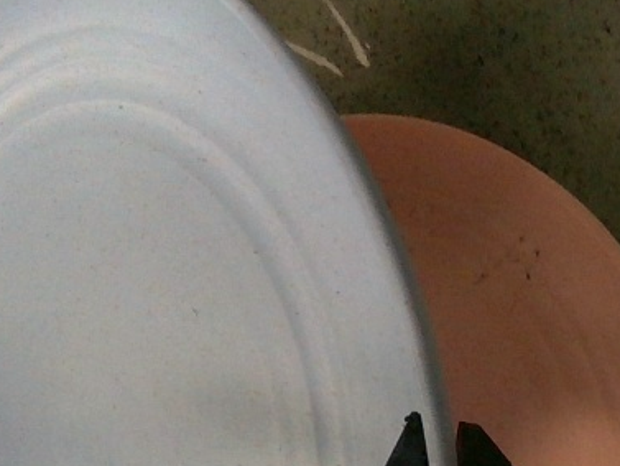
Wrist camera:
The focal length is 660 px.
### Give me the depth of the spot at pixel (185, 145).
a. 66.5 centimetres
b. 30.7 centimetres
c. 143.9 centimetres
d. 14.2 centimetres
d.

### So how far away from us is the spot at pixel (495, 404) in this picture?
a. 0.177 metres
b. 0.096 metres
a.

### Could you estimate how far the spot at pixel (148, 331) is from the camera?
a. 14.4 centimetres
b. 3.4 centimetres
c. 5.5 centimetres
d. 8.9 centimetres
a.

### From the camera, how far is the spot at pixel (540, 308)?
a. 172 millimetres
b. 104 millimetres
a.

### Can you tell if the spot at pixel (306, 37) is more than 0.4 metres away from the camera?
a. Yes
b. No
b.

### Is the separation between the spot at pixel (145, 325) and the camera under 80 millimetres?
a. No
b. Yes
a.

